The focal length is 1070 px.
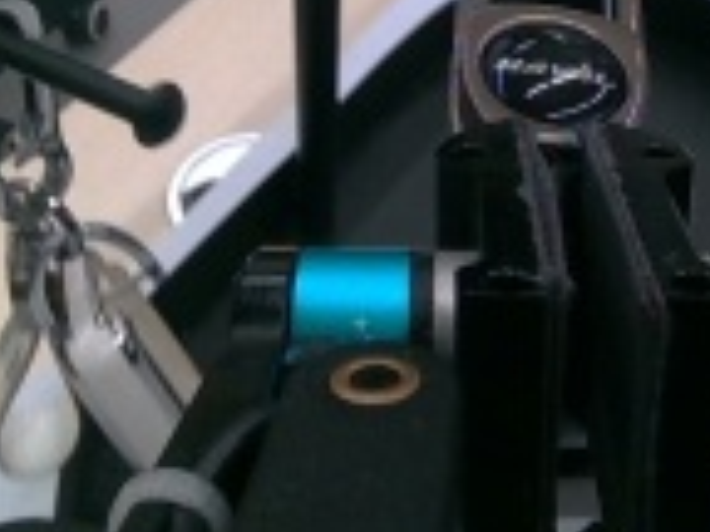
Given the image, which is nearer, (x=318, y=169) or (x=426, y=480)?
(x=426, y=480)

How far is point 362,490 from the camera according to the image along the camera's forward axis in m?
0.063

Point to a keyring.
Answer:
(544, 36)

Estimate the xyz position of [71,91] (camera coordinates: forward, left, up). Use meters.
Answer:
(0.144, 0.037, 0.023)

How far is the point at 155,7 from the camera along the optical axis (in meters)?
1.349

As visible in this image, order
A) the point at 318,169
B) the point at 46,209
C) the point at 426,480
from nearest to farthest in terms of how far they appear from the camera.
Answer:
the point at 426,480
the point at 46,209
the point at 318,169

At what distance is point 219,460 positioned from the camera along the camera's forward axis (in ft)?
0.251

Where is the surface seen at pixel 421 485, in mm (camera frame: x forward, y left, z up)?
(63, -4, -13)

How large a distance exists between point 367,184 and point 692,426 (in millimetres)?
287

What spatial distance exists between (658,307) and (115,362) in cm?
12.9

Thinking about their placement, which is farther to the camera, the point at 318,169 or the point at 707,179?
the point at 707,179

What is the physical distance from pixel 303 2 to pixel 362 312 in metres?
0.190

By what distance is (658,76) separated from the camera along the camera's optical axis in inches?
15.21

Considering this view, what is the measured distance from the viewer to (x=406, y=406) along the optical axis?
0.070m

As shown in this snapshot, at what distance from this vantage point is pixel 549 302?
3.21 inches

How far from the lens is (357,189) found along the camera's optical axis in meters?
0.363

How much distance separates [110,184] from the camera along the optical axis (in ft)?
1.291
